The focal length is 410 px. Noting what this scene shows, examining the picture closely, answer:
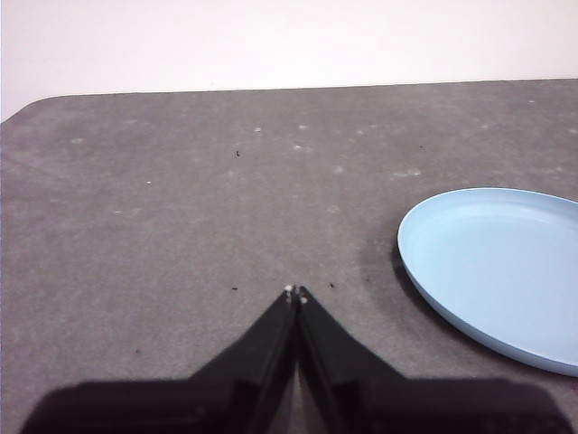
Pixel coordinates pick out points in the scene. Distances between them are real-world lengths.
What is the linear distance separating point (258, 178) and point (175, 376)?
25.6 cm

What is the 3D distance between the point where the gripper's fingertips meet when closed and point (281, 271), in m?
0.190

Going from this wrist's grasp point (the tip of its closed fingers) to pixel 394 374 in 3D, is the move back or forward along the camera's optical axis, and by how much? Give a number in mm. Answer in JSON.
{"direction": "back", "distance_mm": 51}

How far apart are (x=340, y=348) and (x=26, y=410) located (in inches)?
8.61

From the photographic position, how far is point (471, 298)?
0.291m

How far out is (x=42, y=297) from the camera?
296mm

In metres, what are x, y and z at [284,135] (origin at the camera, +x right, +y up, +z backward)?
(-0.015, 0.114, -0.565)

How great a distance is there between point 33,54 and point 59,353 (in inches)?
23.97

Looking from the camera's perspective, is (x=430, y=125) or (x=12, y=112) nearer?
(x=430, y=125)

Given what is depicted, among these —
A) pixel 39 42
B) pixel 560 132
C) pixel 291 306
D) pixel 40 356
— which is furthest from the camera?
pixel 39 42

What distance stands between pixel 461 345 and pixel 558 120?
1.664ft

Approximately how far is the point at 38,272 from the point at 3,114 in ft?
1.758

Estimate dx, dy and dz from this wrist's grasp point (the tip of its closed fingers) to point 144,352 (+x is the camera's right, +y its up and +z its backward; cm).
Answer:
(-9.4, -5.7, -12.3)

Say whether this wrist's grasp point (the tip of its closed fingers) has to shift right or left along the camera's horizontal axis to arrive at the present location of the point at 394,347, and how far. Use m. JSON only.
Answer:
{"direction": "right", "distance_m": 0.062}

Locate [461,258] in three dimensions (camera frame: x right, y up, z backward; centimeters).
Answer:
(13.2, -3.2, -32.8)

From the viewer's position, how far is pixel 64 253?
1.111 feet

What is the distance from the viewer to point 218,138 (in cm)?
55.3

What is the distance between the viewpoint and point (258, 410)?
2.87 inches

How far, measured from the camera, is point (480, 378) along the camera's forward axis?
242 mm

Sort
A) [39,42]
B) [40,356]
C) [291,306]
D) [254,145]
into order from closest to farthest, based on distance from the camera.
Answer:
1. [291,306]
2. [40,356]
3. [254,145]
4. [39,42]

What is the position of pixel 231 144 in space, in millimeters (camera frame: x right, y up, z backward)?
(-84, 96, -535)

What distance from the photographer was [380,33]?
72.4cm

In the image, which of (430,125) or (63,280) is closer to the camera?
(63,280)

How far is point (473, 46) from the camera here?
759 mm

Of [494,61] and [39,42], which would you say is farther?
[494,61]

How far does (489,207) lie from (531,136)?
259 mm

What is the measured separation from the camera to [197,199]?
41.5cm
